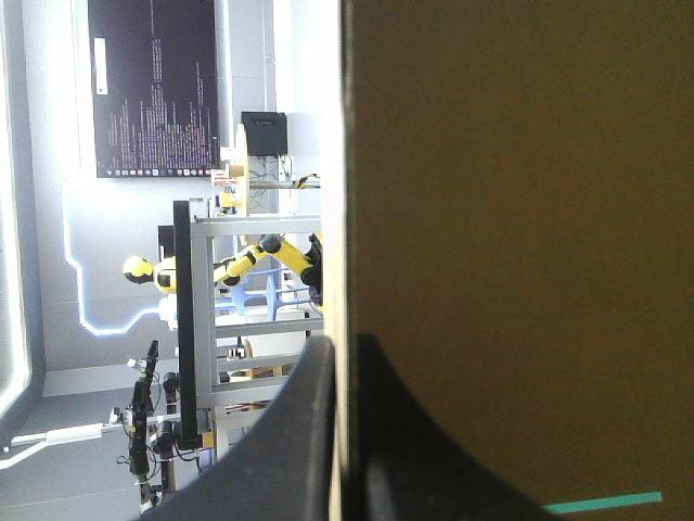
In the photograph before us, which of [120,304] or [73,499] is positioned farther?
[120,304]

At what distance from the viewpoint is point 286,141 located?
557.9 cm

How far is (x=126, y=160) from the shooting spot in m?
5.32

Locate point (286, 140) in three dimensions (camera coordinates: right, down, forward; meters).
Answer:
(-0.581, -0.971, 5.578)

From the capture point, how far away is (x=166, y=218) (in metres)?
5.49

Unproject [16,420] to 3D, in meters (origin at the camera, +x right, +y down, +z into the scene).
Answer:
(-2.905, 1.668, 4.831)

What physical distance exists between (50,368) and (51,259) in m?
1.08

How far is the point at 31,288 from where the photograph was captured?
5.09 meters

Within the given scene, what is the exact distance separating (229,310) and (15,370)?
7.293 ft

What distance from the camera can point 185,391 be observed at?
60.73 inches

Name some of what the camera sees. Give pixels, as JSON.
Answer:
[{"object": "board", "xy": [521, 216]}]

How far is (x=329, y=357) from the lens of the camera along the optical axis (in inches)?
4.05

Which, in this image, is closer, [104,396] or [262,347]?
[262,347]

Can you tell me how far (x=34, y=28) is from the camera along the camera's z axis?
5020 millimetres

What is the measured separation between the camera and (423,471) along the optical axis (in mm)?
69

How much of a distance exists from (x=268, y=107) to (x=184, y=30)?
3.553ft

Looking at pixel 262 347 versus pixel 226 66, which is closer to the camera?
pixel 262 347

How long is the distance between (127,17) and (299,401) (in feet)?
19.35
